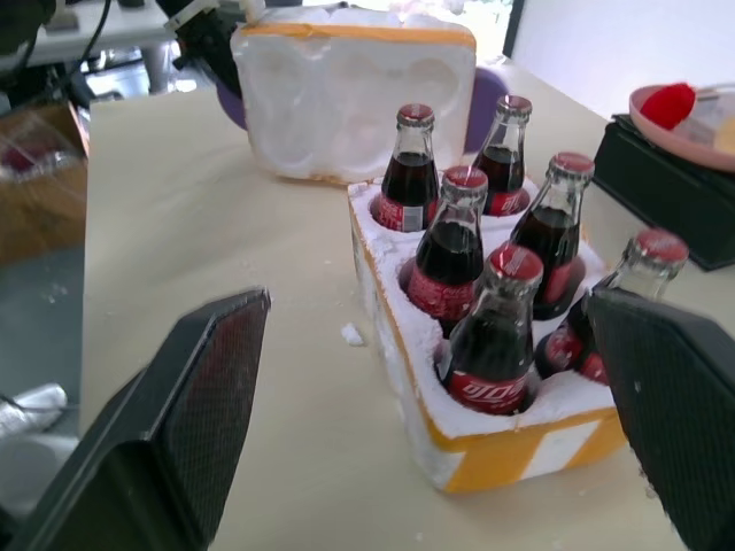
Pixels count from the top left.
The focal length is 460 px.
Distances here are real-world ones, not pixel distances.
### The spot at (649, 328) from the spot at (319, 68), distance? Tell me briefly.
I'd say 47.1 centimetres.

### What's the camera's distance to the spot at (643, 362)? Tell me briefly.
7.9 centimetres from the camera.

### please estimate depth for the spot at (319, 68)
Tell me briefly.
Approximately 47.8 centimetres.

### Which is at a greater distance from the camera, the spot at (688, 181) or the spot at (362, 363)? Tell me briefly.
That's the spot at (688, 181).

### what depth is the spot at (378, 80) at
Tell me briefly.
48.5 centimetres or so.

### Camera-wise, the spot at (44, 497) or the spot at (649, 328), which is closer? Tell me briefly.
The spot at (44, 497), by the look of it.

